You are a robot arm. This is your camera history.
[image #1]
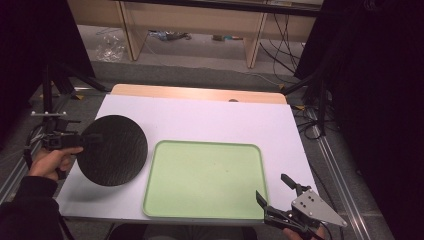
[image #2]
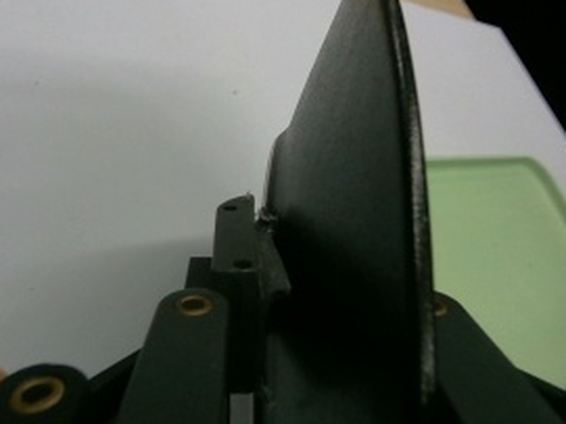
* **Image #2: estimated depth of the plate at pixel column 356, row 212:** 3 inches
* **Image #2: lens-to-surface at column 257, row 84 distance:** 13 inches
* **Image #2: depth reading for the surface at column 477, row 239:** 16 inches
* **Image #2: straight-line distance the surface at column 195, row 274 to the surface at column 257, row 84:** 10 inches
